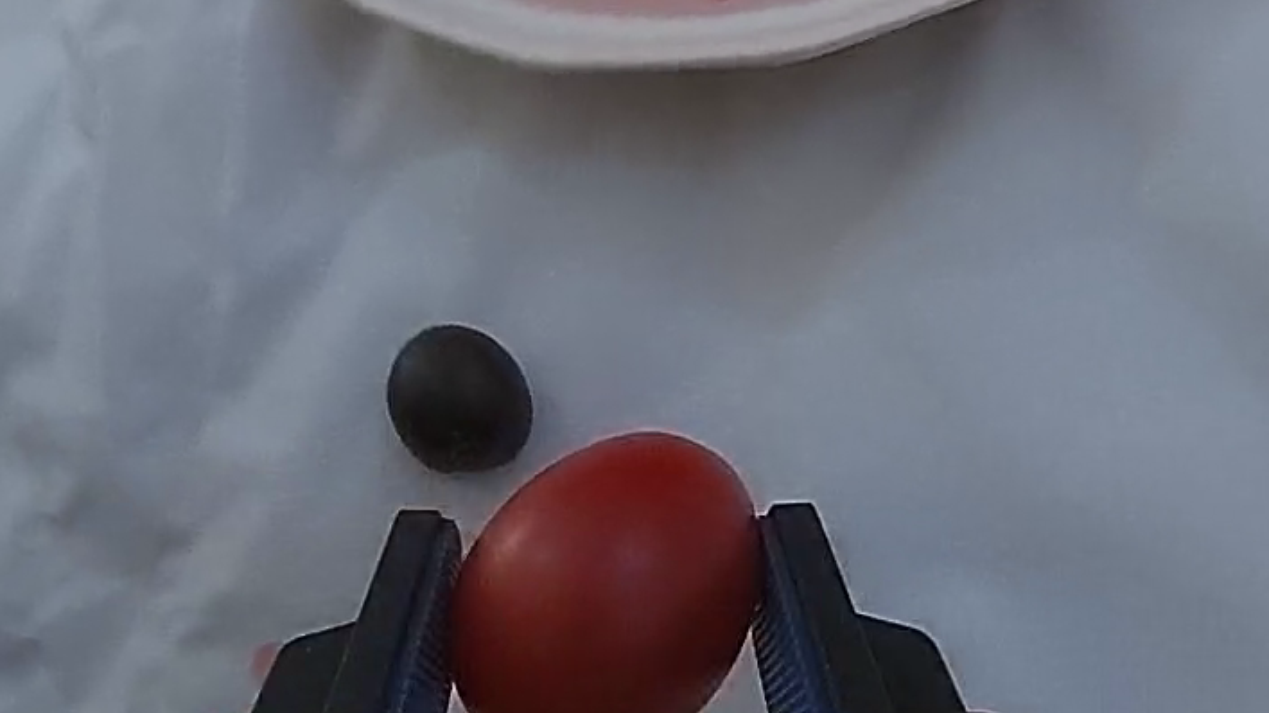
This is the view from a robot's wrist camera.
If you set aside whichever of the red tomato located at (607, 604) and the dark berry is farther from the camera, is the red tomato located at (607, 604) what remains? yes
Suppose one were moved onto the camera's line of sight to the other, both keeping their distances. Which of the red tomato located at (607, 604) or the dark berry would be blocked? the dark berry
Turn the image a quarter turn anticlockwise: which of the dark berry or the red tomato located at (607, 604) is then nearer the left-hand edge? the dark berry
